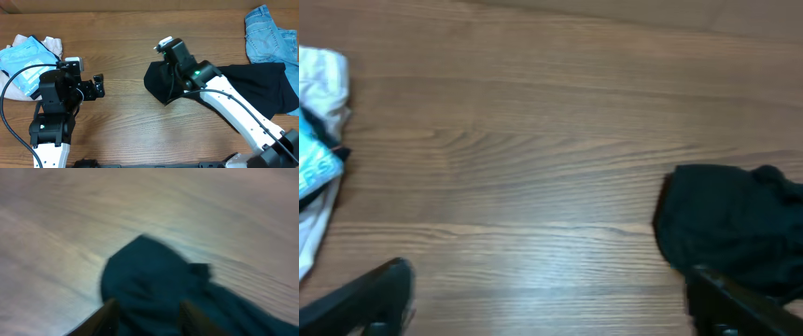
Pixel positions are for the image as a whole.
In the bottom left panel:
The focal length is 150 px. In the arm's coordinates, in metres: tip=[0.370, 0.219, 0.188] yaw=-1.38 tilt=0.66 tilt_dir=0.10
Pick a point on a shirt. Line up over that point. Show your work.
Shirt: pixel (149, 275)
Spot straight below the gripper: (141, 293)
Offset right in the picture ≈ 0.015 m
Offset up in the picture ≈ 0.032 m
Picture right, in the arm's axes = (cos(yaw), sin(yaw)) = (cos(-1.38), sin(-1.38)) = (0.190, -0.982)
Picture up, in the arm's axes = (-sin(yaw), cos(yaw)) = (0.982, 0.190)
Move = offset right × picture right + offset up × picture up = 0.015 × (0.190, -0.982) + 0.032 × (0.982, 0.190) = (0.034, -0.009) m
New position = tip + move = (0.370, 0.219) + (0.034, -0.009) = (0.404, 0.210) m
Distance to move = √(0.034² + (-0.009)²) = 0.035 m
Lined up before the move (within 0.02 m)? 0.035 ≥ 0.02, so no
